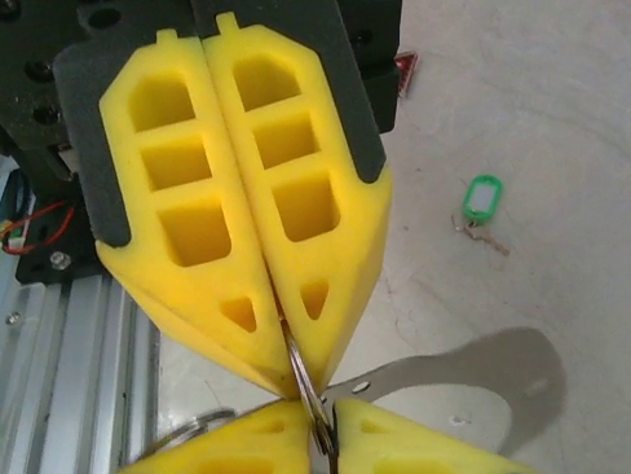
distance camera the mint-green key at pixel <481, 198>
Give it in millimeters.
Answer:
362
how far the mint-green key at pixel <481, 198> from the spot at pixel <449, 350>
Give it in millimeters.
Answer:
122
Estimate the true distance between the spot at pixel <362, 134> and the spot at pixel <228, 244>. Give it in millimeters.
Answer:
30
